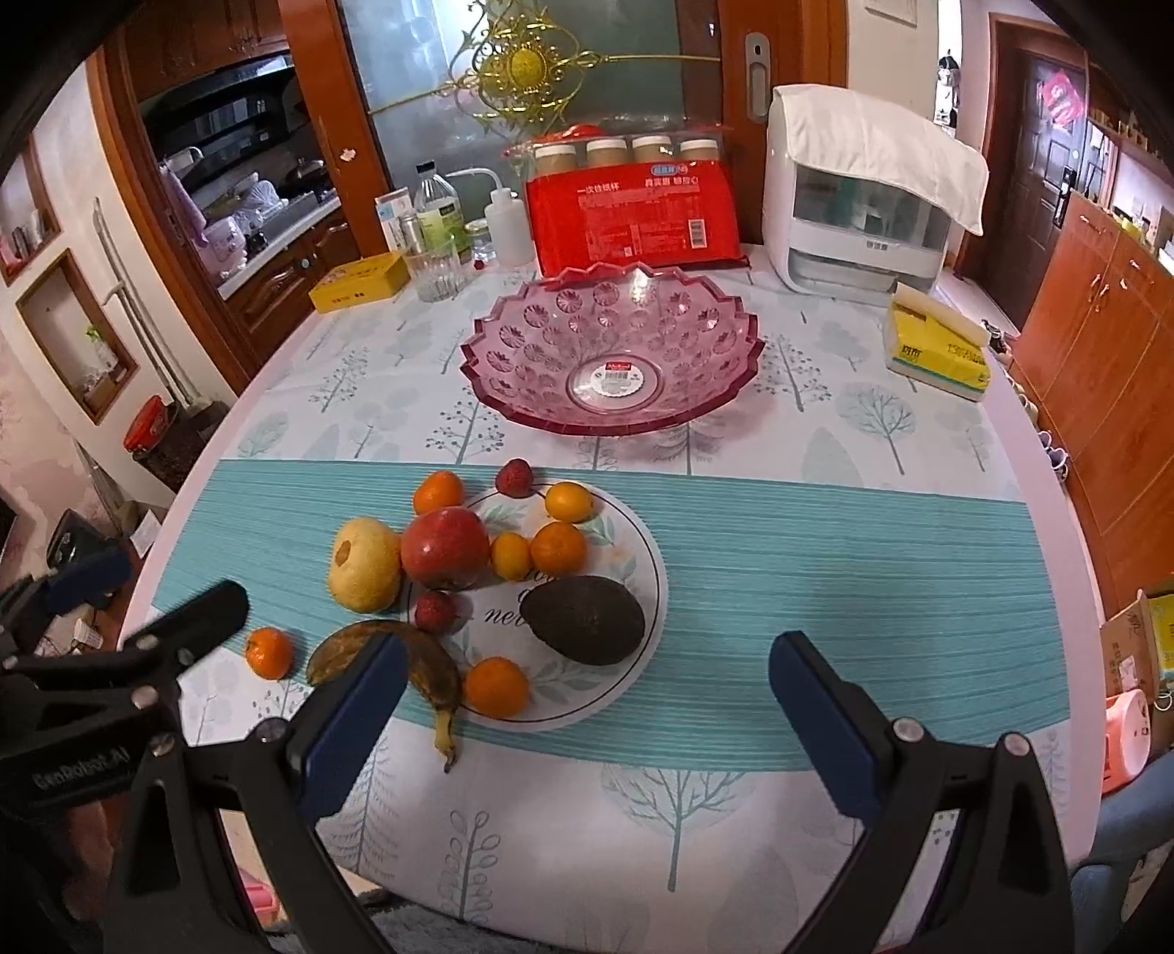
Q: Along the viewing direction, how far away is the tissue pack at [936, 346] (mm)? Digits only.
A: 368
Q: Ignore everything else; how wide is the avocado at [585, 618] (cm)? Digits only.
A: 8
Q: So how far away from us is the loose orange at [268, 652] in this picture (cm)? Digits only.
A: 28
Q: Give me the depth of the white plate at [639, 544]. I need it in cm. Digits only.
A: 34
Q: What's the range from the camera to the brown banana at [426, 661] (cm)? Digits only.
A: 27
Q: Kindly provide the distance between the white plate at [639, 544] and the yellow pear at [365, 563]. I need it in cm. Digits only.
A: 20
